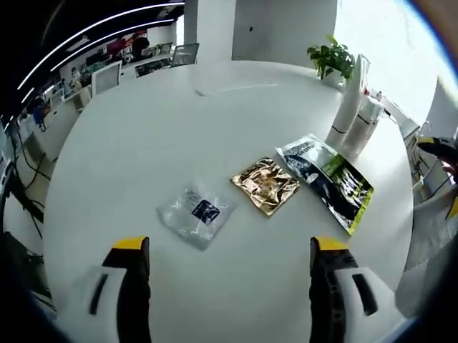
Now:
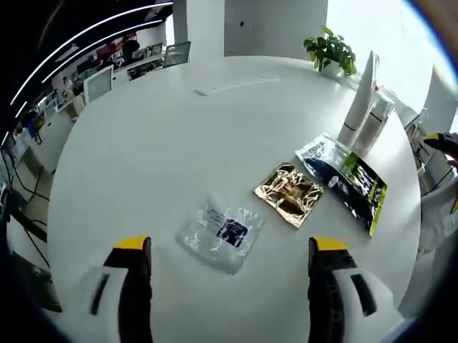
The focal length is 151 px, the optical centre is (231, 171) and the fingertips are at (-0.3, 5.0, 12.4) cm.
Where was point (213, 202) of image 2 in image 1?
[194, 186]
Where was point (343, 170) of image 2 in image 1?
[325, 169]
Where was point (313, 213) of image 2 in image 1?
[288, 204]
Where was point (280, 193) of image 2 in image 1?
[256, 183]
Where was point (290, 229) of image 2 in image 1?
[262, 215]
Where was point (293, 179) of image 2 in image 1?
[271, 172]
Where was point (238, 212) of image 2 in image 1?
[214, 195]
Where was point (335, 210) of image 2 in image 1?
[313, 204]
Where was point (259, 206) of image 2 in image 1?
[234, 193]
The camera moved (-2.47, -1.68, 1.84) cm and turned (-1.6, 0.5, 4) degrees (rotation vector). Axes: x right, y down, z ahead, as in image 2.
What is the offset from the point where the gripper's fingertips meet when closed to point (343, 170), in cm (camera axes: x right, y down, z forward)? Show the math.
Same point in image 1: (325, 169)
Lens distortion: too large to triangulate
Depth by eye ≈ 17.2 cm
Right of the camera ≈ 15.9 cm
Down from the camera ≈ -0.2 cm
From the fingertips = (right, down, depth) - fingertips = (15.9, -0.2, 17.2) - (-0.3, 5.0, 12.4) = (16.2, -5.2, 4.8) cm
Between the fingers? no
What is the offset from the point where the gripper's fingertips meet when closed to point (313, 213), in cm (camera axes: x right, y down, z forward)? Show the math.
Same point in image 1: (288, 204)
Lens distortion: too large to triangulate
Depth by eye ≈ 14.0 cm
Right of the camera ≈ 8.7 cm
Down from the camera ≈ 4.4 cm
From the fingertips = (right, down, depth) - fingertips = (8.7, 4.4, 14.0) - (-0.3, 5.0, 12.4) = (9.0, -0.6, 1.6) cm
Between the fingers? no
